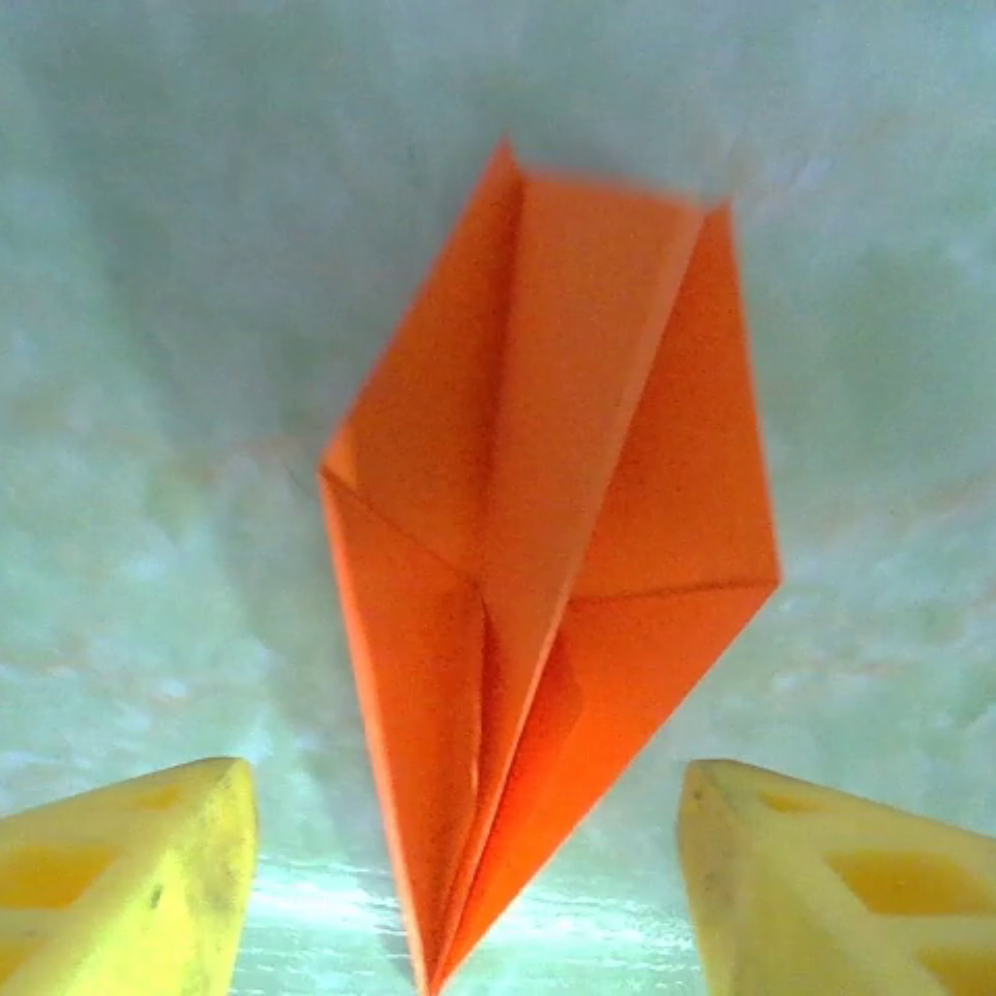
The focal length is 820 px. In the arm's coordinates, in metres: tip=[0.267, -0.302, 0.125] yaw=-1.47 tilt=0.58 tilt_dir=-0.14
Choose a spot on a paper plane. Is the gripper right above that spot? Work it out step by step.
Paper plane: pixel (550, 561)
Spot straight below the gripper: (405, 642)
Offset right in the image ≈ 0.029 m
Offset up in the image ≈ 0.020 m
Image right, in the arm's axes = (cos(yaw), sin(yaw)) = (cos(-1.47), sin(-1.47)) = (0.101, -0.995)
Image up, in the arm's axes = (-sin(yaw), cos(yaw)) = (0.995, 0.101)
Move = offset right × image right + offset up × image up = 0.029 × (0.101, -0.995) + 0.020 × (0.995, 0.101) = (0.023, -0.027) m
Goal = tip + move = (0.267, -0.302) + (0.023, -0.027) = (0.290, -0.329) m
Distance to move = √(0.023² + (-0.027)²) = 0.035 m
Lined up (within 0.02 m)? 0.035 ≥ 0.02, so no
